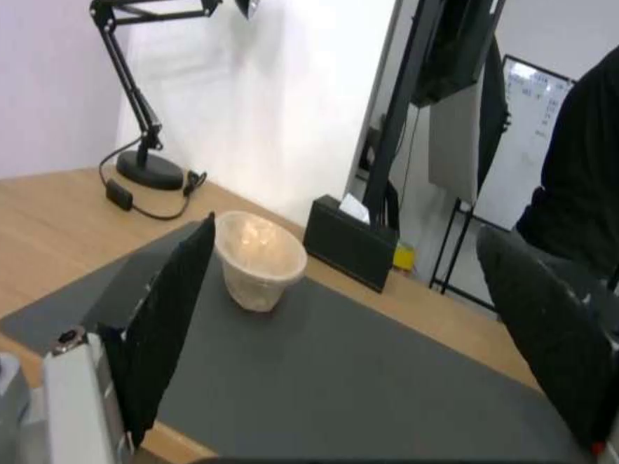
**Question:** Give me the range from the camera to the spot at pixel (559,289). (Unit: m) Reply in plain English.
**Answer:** 0.086 m, roughly.

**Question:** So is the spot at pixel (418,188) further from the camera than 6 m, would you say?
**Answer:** No.

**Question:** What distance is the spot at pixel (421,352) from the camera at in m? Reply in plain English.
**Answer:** About 0.593 m.

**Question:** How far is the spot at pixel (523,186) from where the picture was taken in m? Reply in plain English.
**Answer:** Roughly 2.535 m from the viewpoint.

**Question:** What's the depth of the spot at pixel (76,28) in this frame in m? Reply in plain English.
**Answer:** Maybe 0.905 m.

